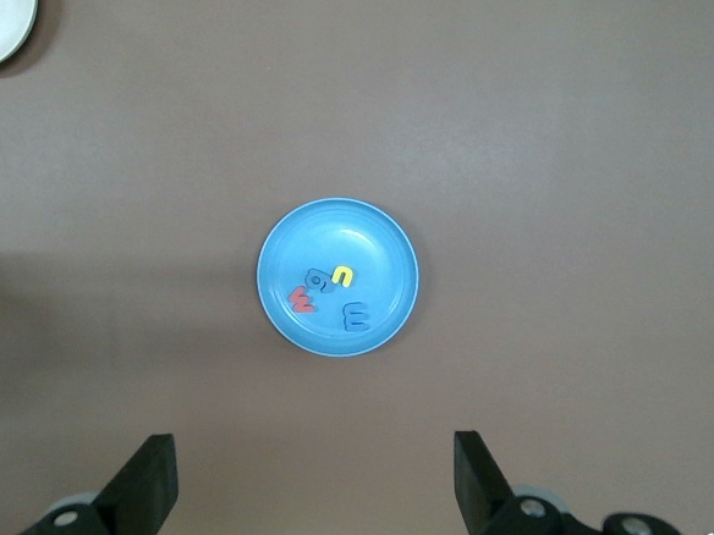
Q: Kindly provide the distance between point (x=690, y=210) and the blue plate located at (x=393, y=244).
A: approx 36.5 cm
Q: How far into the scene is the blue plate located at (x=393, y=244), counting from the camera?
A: About 58.5 cm.
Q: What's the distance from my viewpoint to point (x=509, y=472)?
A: 63.3 cm or so.
